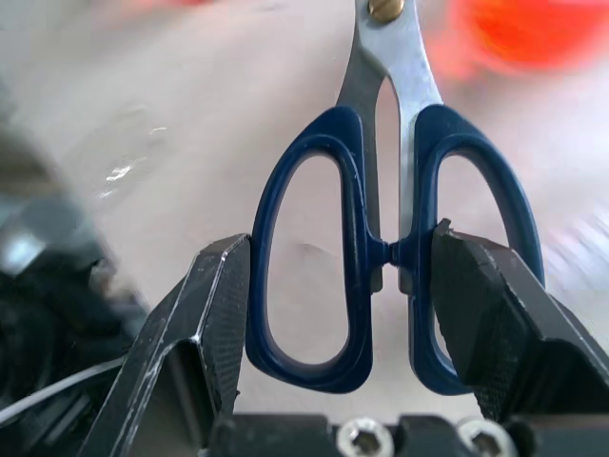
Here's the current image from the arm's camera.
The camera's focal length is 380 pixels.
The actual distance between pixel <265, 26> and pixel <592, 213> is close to 8 inches.
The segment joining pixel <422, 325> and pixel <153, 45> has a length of 10 inches.
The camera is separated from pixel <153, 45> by 10 inches.
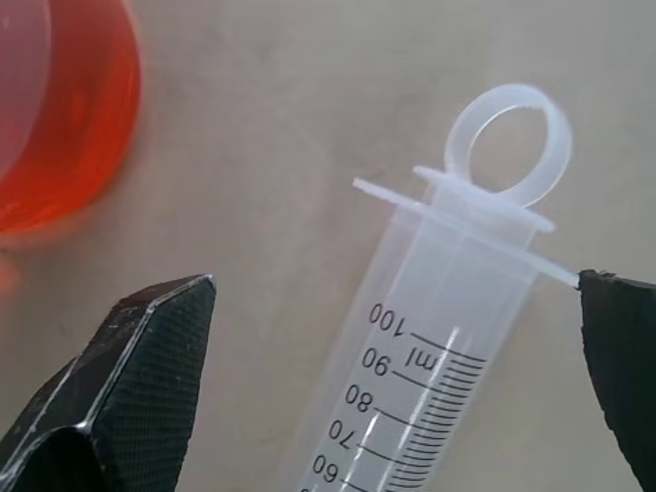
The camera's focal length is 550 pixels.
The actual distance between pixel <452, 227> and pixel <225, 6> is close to 3 inches.
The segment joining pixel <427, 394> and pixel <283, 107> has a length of 3 inches.
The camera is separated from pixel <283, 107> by 6 inches.
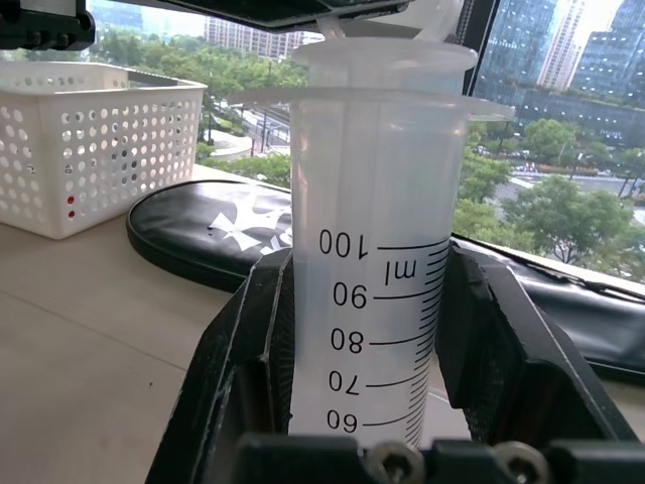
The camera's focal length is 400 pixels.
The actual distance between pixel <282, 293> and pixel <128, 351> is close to 9 inches.
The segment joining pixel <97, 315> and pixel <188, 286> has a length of 3 inches.
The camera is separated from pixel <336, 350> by 3 inches.
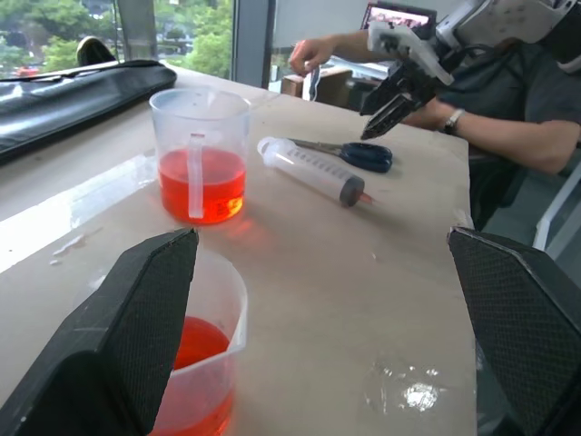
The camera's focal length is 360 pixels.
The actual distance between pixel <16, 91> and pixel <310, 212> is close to 16 inches.
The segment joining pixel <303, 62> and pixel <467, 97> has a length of 17 inches.
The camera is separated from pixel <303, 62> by 25 inches.
